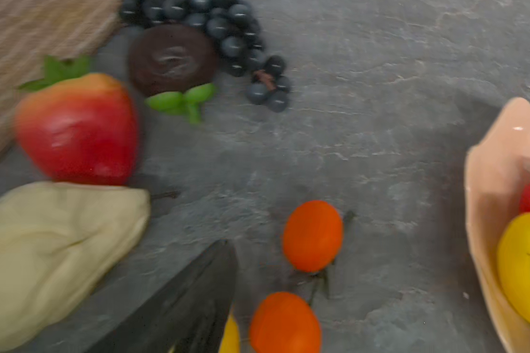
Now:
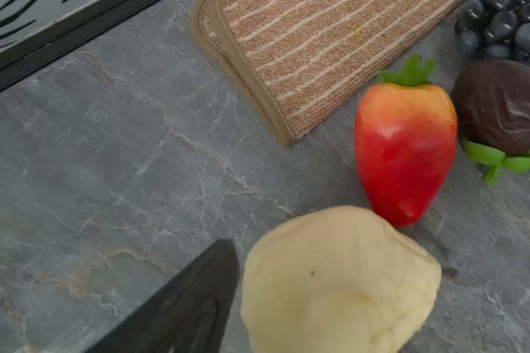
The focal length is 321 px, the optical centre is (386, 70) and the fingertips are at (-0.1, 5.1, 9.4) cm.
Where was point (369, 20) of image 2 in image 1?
[25, 59]
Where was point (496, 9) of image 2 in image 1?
[144, 0]
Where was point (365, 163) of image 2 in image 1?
[36, 158]
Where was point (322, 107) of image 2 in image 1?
out of view
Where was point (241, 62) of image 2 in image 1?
out of view
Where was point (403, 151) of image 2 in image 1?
[63, 129]
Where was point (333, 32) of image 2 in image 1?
out of view
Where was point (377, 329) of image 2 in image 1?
[54, 246]
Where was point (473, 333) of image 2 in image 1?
[213, 224]
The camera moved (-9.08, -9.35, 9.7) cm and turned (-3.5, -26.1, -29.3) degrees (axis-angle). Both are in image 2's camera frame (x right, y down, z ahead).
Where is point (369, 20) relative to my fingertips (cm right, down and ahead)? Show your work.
In image 1: (25, 59)
Lens distortion: small
Without the rotation = (25, 59) rotated by (3.5, 26.1, 29.3) degrees = (286, -54)
Disparity in x = 286 − 369 = -83 px
Pixels from centre = 286 − 386 = -100 px
Depth = (focal length × move right − pixels from centre × move ahead) / disparity = (321 × (-9.08) − (-100) × 9.7) / (-83) = (-2914.68 − (-970)) / (-83) = -1944.68 / (-83) = 23.4 cm
Right of the camera ≈ -1.2 cm
Down from the camera ≈ -3.4 cm
Offset = (right, down, depth) − fingertips = (-1.2, -3.4, 23.4) − (-0.1, 5.1, 9.4) = (-1.1, -8.5, 14.0) cm
Would the fingertips close on that exact spot? no
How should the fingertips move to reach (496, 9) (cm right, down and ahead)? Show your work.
In image 1: (144, 0)
Lens distortion: small
Without the rotation = (144, 0) rotated by (3.5, 26.1, 29.3) degrees = (373, -68)
Disparity in x = 373 − 496 = -123 px
Pixels from centre = 373 − 386 = -13 px
Depth = (focal length × move right − pixels from centre × move ahead) / disparity = (321 × (-9.08) − (-13) × 9.7) / (-123) = (-2914.68 − (-126.1)) / (-123) = -2788.58 / (-123) = 22.7 cm
Right of the camera ≈ 7.8 cm
Down from the camera ≈ -4.1 cm
Offset = (right, down, depth) − fingertips = (7.8, -4.1, 22.7) − (-0.1, 5.1, 9.4) = (7.9, -9.2, 13.3) cm
Would the fingertips close on that exact spot? no
